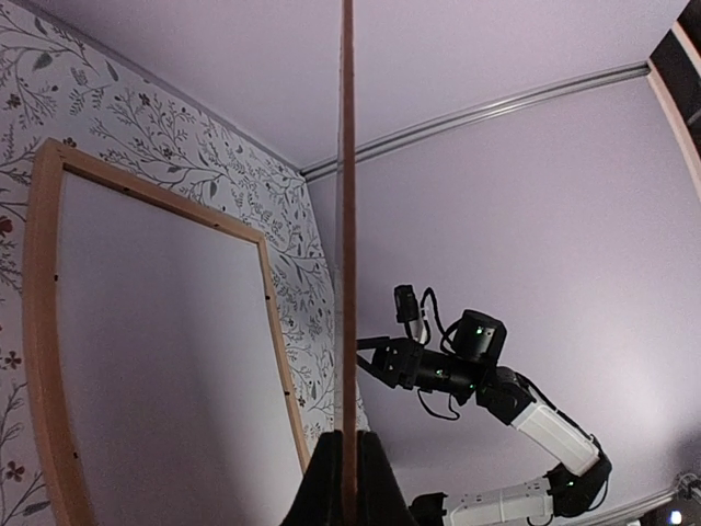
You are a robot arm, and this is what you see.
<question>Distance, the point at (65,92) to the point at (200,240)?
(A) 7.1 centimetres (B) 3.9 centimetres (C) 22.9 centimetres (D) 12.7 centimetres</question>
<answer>(C) 22.9 centimetres</answer>
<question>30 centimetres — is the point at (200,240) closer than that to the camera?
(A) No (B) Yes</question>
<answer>(A) No</answer>
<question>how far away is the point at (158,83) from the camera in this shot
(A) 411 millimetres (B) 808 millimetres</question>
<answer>(A) 411 millimetres</answer>
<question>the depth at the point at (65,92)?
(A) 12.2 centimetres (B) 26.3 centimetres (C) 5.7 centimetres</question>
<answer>(B) 26.3 centimetres</answer>
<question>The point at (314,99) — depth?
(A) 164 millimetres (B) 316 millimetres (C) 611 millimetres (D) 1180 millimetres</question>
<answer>(C) 611 millimetres</answer>
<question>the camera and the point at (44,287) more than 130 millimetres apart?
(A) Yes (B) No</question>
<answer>(A) Yes</answer>
